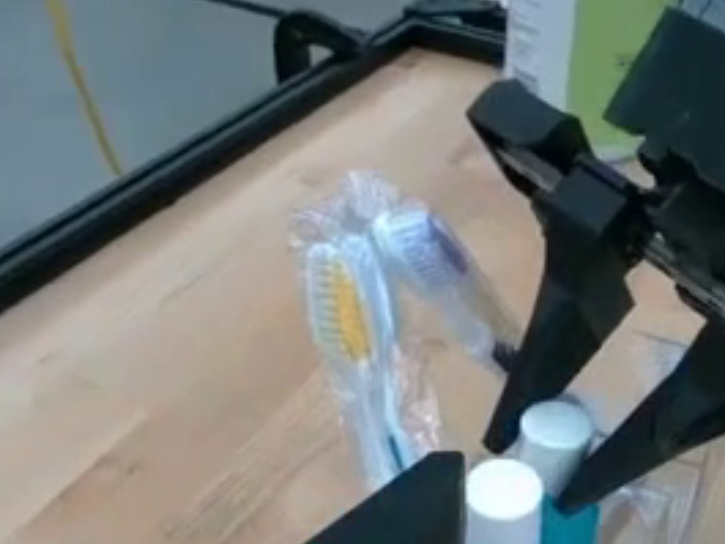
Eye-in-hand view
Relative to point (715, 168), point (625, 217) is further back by 2.2 inches.
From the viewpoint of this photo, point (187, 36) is 116.7 inches away.
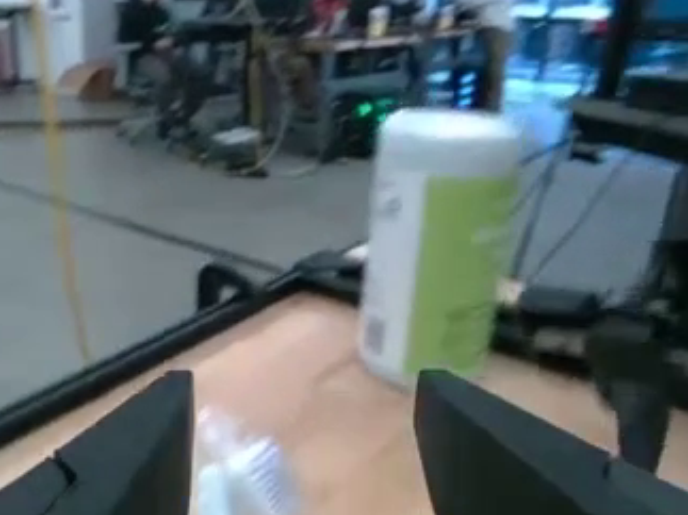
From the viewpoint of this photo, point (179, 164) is 184.3 inches away.
